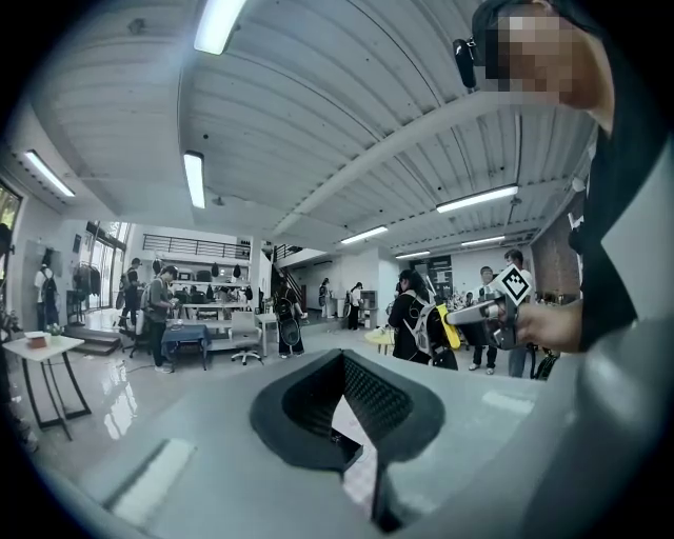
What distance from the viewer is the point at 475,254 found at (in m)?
4.34

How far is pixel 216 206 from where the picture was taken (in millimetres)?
2434

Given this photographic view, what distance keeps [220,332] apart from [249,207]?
2.79 metres

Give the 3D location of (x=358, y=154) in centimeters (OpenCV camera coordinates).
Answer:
(22.7, -136.0, 159.1)

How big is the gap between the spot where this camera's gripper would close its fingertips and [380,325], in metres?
4.96

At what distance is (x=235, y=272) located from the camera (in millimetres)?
2736

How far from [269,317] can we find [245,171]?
260.2 cm

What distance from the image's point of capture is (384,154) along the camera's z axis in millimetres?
1396

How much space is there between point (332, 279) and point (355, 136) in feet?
14.79

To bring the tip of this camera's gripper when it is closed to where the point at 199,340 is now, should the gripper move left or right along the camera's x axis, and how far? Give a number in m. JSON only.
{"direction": "left", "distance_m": 2.148}

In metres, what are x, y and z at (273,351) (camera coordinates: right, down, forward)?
(-1.336, 1.623, 2.921)

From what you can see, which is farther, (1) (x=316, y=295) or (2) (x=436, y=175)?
(1) (x=316, y=295)

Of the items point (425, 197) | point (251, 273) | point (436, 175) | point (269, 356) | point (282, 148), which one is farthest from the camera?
point (251, 273)

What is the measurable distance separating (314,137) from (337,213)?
1762mm

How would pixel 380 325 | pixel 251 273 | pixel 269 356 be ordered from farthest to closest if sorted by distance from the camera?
pixel 380 325 → pixel 251 273 → pixel 269 356

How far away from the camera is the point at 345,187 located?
88.79 inches

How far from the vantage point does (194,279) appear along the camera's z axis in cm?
236.7

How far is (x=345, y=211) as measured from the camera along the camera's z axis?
2978 mm

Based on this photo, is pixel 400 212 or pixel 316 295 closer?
pixel 400 212

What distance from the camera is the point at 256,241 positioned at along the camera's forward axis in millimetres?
3484

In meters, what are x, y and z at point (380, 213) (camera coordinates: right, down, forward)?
(0.836, -1.174, 3.030)

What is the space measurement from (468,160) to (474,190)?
0.81 meters

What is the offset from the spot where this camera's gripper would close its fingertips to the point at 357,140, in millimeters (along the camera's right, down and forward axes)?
(187, -1434, 1283)

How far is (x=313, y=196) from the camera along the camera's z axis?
229.2cm

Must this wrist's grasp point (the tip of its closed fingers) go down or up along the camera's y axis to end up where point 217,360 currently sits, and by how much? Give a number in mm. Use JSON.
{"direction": "down", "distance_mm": 1495}

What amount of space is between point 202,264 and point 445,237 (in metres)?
6.09

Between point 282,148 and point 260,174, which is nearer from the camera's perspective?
point 282,148
